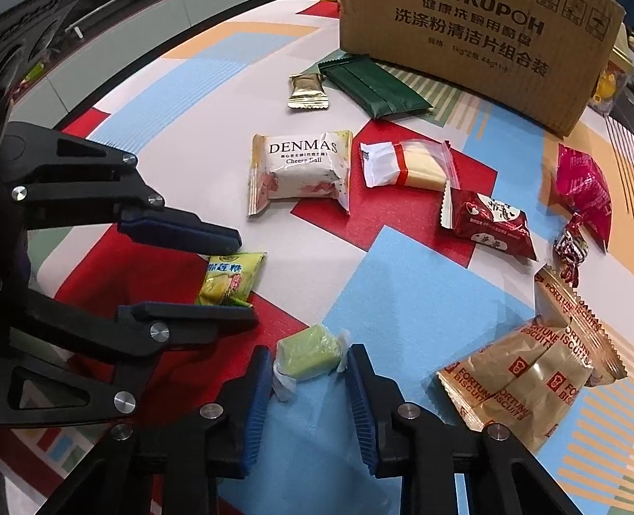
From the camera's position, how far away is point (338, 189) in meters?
0.148

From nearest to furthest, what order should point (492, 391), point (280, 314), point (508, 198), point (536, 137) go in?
1. point (492, 391)
2. point (280, 314)
3. point (508, 198)
4. point (536, 137)

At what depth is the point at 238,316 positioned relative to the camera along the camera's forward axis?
120 mm

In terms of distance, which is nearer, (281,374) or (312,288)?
(281,374)

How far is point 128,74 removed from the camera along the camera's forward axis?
888 millimetres

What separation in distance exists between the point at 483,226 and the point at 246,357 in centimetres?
13.1

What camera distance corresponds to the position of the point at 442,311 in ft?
0.442

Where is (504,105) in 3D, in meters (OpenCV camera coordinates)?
(0.173, -0.142, 0.218)

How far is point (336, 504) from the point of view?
0.314 feet

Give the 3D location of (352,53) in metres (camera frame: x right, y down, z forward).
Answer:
(0.035, -0.197, 0.247)

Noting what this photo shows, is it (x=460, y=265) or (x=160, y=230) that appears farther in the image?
(x=460, y=265)

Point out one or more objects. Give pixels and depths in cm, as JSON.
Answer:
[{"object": "pale green wrapped sweet", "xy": [310, 359], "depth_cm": 11.7}]

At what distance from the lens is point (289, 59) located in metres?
0.257

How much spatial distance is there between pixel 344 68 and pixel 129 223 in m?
0.208

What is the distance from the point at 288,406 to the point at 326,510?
0.051 metres

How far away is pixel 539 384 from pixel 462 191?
10.4 cm

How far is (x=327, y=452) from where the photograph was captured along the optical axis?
10.8 centimetres

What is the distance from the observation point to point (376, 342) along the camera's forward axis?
130 mm
